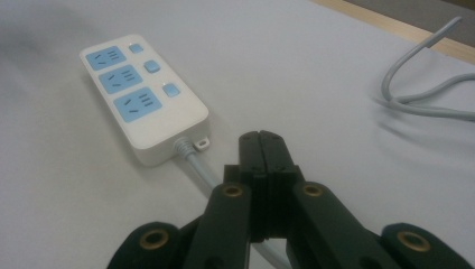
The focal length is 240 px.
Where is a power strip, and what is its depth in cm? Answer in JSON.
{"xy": [160, 113], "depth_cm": 21.2}
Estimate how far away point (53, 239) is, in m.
0.17
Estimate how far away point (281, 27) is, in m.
0.36
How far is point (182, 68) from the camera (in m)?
0.30
